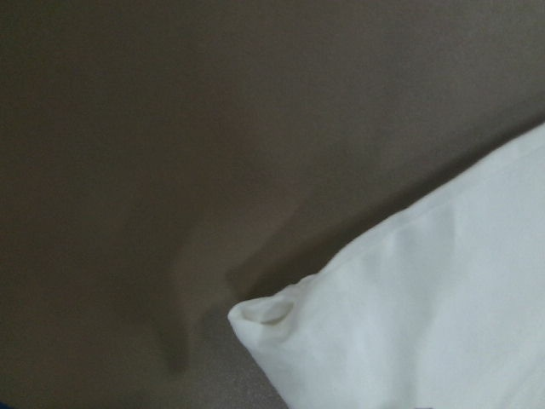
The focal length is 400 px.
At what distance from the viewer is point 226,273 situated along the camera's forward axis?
154mm

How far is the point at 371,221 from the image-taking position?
0.16 meters

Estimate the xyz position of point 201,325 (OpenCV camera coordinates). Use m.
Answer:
(-0.028, 0.047, 0.156)

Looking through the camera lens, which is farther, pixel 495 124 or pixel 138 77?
pixel 495 124

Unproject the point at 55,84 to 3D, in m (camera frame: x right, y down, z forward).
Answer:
(-0.076, -0.043, 0.138)

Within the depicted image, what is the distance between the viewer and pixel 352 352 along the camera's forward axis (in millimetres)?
150

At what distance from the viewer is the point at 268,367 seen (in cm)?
14.5

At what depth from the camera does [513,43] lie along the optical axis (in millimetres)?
159

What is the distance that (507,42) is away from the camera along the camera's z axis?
15.8 cm

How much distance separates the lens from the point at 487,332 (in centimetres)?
16.6

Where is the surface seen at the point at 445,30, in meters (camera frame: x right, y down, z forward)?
(0.068, -0.069, 0.154)

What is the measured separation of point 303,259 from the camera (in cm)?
15.8

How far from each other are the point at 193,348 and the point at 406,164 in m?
0.11

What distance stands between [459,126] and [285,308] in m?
0.10

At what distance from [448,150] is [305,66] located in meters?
0.07

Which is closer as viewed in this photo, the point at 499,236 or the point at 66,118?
the point at 66,118

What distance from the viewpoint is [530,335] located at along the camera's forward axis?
171 millimetres

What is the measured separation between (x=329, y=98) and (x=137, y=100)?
0.07 m

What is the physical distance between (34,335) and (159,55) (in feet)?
0.37

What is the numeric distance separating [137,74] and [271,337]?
105 millimetres
